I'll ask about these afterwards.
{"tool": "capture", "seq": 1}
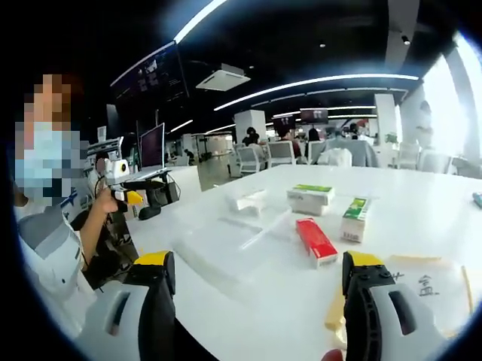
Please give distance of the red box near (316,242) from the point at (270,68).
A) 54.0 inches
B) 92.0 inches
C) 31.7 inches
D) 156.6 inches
D
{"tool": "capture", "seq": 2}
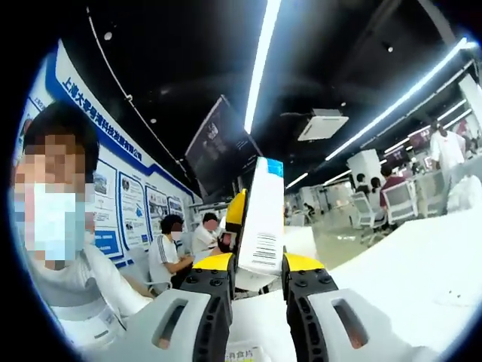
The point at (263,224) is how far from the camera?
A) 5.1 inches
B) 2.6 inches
A
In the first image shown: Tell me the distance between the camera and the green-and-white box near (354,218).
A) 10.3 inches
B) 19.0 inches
A
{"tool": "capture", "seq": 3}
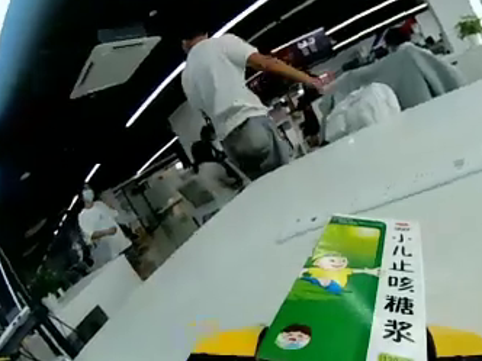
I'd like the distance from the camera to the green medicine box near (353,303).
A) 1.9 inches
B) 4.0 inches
B
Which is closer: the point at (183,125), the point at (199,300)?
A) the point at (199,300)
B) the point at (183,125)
A
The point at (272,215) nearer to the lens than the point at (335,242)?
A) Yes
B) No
B
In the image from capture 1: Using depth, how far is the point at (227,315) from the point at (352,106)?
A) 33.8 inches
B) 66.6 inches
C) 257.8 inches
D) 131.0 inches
C
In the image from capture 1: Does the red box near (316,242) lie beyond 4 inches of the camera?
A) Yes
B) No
A
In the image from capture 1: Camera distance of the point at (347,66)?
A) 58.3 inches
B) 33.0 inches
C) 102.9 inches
C
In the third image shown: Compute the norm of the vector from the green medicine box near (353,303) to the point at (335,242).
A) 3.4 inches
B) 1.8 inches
B
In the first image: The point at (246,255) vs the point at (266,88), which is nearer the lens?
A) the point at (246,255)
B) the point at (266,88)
A
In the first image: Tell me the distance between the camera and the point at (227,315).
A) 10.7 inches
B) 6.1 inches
B
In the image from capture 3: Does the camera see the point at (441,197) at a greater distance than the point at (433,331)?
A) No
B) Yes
B
